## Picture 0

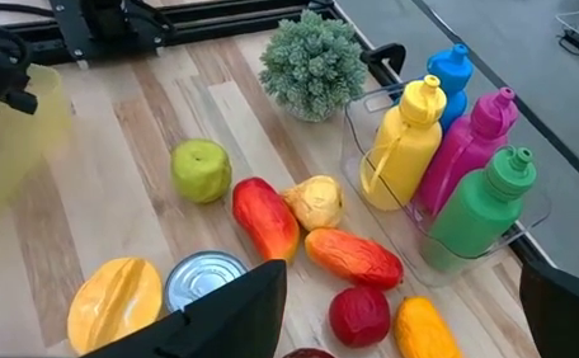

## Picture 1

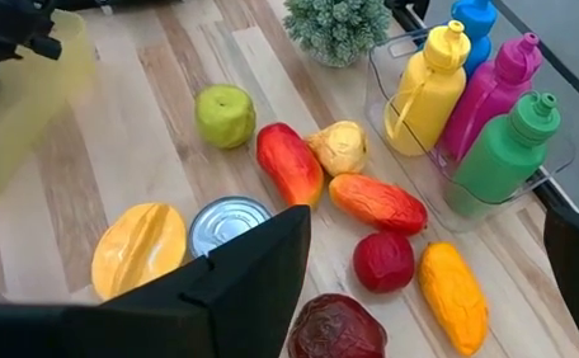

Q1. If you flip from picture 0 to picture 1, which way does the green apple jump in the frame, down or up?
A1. Up

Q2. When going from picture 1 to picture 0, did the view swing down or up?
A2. Up

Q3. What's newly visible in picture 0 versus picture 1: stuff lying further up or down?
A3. Up

